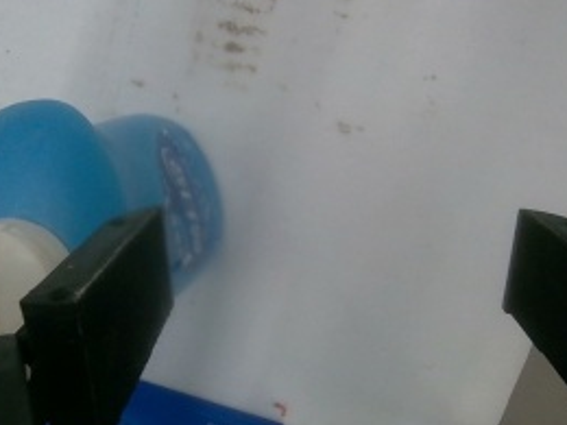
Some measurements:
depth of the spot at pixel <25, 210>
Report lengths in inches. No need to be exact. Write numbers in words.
five inches
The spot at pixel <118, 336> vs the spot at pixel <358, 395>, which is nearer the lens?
the spot at pixel <118, 336>
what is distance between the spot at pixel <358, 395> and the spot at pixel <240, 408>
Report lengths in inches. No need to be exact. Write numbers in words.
three inches
